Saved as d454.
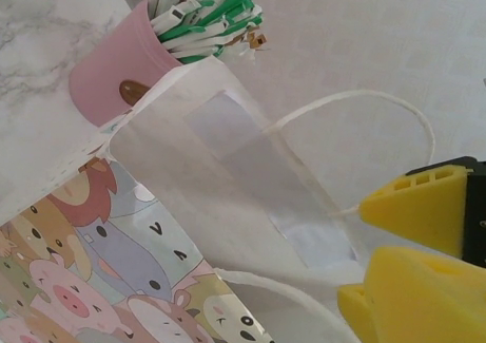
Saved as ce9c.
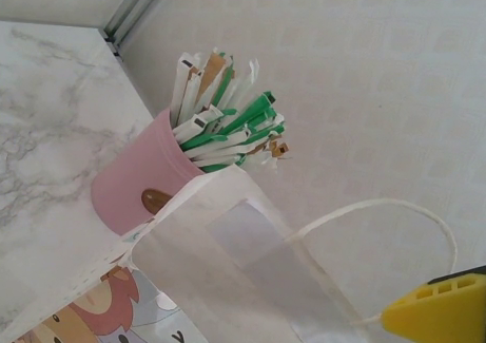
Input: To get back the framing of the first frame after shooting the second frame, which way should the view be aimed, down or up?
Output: Down.
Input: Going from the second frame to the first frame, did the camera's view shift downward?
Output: Yes.
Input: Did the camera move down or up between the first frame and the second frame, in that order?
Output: Up.
